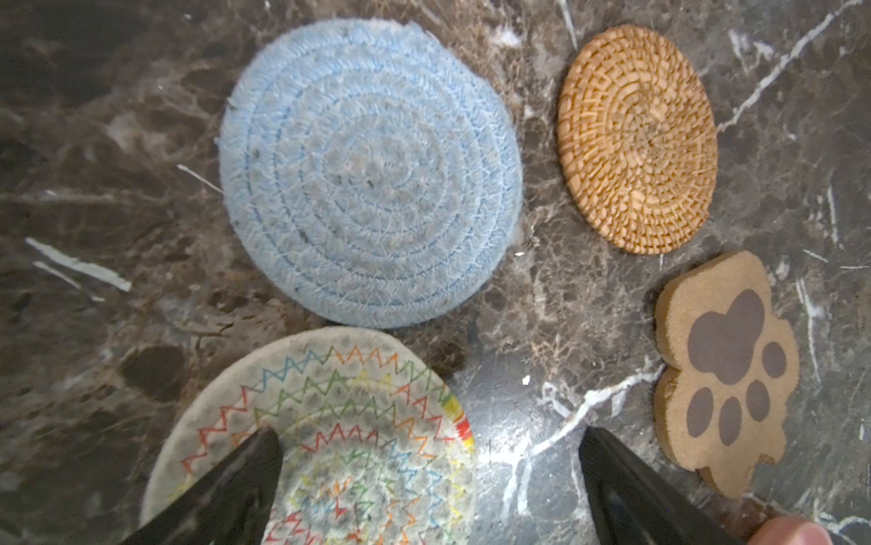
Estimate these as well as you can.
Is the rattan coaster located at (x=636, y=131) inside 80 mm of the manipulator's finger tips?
no
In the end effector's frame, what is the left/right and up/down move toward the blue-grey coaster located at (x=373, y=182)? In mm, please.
left 21 mm / up 66 mm
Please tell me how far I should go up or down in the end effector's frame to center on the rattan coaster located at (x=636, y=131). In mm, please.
up 78 mm
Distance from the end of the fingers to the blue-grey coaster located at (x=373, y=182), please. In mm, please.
84 mm
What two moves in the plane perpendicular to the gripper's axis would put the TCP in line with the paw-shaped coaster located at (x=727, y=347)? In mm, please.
right 163 mm / down 22 mm
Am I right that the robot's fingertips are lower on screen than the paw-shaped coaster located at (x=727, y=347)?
yes
